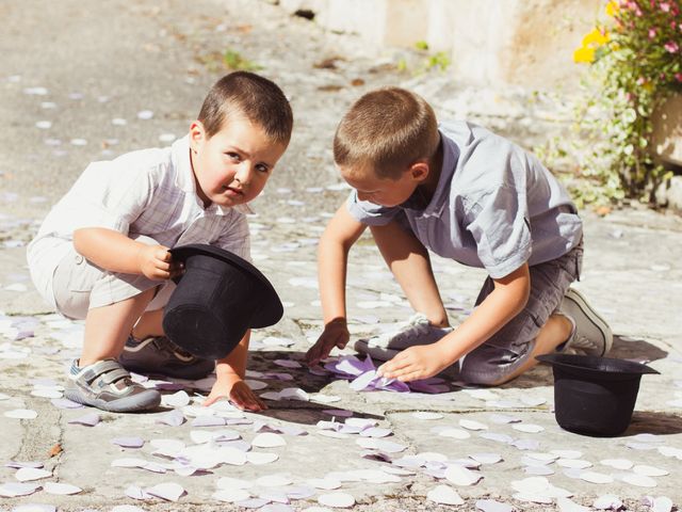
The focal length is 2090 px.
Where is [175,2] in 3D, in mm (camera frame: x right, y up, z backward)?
(-1598, 2440, -20182)

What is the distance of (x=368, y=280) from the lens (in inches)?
339

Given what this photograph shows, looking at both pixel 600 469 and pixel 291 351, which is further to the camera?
pixel 291 351

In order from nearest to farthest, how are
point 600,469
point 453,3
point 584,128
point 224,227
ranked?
point 600,469
point 224,227
point 584,128
point 453,3

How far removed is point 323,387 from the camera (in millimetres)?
6147

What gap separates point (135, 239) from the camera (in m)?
5.72

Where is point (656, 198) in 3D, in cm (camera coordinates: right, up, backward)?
(174, 31, -1151)

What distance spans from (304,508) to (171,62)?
11870 mm

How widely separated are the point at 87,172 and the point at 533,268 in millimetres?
1595

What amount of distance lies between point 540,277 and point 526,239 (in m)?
0.84

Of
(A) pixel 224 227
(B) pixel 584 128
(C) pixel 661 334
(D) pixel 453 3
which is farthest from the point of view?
(D) pixel 453 3

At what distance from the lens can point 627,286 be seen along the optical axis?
8756 mm

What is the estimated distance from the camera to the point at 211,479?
4.63 m

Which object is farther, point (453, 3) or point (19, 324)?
point (453, 3)

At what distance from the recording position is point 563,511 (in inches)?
177

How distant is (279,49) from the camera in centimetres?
1692

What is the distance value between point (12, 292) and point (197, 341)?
2.52m

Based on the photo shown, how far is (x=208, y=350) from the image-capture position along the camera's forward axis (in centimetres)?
523

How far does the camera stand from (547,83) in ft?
42.2

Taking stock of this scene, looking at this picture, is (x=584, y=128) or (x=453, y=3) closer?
(x=584, y=128)

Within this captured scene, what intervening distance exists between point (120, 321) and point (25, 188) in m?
5.57

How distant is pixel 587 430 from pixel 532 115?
697 cm

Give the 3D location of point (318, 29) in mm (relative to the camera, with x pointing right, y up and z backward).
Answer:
(-198, 1959, -18105)
